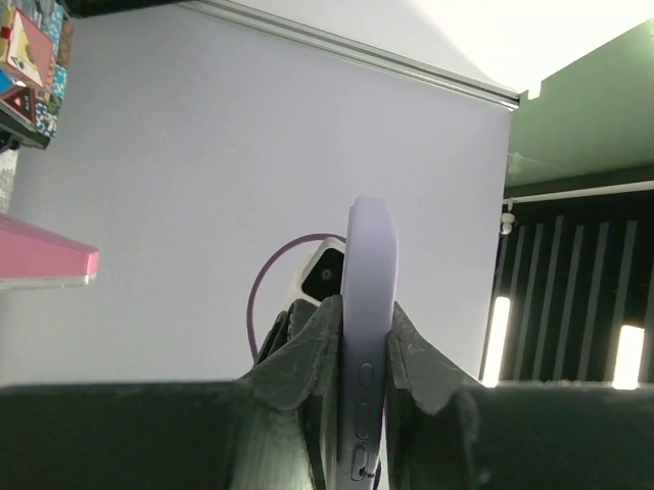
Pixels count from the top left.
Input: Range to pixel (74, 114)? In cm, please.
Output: About 80.1 cm
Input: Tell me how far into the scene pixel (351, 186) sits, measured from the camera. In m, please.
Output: About 0.913 m
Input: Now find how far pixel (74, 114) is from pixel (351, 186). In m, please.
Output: About 0.509 m
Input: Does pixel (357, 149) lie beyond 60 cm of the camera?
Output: Yes
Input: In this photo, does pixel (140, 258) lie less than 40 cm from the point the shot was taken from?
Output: No
